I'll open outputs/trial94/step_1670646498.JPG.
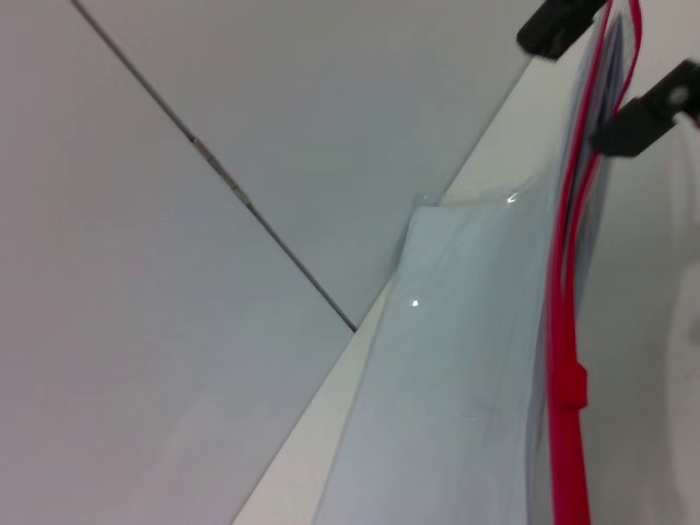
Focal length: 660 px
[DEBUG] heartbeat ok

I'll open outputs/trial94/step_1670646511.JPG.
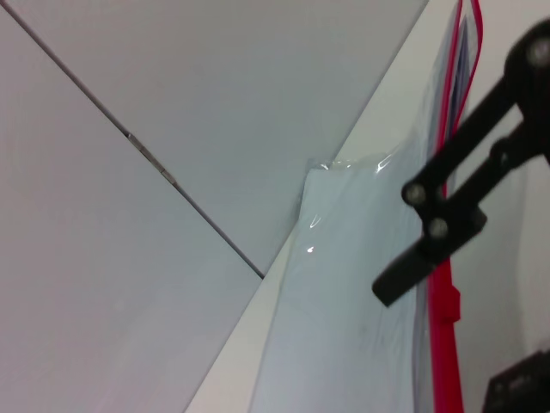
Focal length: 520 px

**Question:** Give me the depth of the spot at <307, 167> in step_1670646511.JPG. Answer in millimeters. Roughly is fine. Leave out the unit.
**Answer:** 447

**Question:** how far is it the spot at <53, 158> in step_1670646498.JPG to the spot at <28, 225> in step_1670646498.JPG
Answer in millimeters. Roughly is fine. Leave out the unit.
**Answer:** 31

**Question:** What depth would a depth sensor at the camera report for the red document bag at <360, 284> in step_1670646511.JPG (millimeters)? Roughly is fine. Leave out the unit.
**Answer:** 358

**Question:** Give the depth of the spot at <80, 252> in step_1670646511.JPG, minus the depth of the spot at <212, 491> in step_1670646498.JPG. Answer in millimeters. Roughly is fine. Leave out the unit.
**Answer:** -48

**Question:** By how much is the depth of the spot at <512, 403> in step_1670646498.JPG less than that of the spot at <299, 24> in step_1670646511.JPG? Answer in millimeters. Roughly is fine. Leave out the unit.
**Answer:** 104

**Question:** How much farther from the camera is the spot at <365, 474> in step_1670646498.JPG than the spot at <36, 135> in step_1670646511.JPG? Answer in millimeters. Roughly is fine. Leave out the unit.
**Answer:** 52

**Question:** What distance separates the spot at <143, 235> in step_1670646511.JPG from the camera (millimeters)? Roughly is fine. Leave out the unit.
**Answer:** 339

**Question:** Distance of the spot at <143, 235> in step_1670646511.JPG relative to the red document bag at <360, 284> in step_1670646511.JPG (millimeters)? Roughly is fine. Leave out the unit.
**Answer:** 149

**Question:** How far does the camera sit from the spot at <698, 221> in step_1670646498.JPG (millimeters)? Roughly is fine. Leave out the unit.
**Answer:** 333

